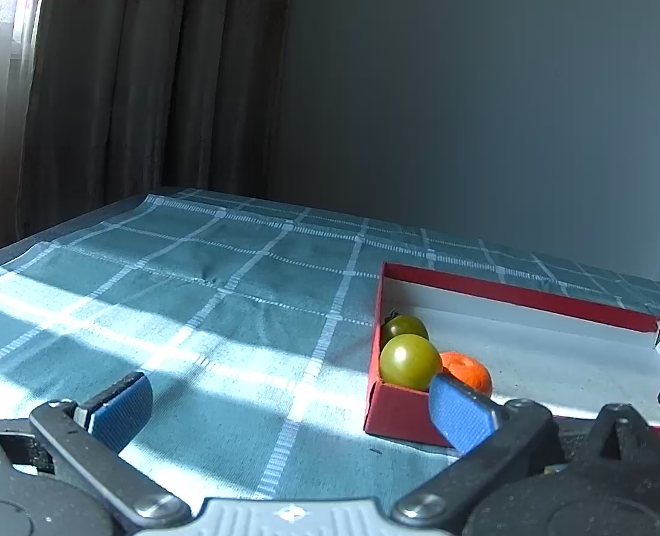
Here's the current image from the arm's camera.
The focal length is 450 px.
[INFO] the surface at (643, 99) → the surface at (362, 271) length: 103 centimetres
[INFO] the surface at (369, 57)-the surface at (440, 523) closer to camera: the surface at (440, 523)
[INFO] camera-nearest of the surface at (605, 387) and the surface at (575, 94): the surface at (605, 387)
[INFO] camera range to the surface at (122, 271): 36 centimetres
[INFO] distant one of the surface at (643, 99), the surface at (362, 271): the surface at (643, 99)
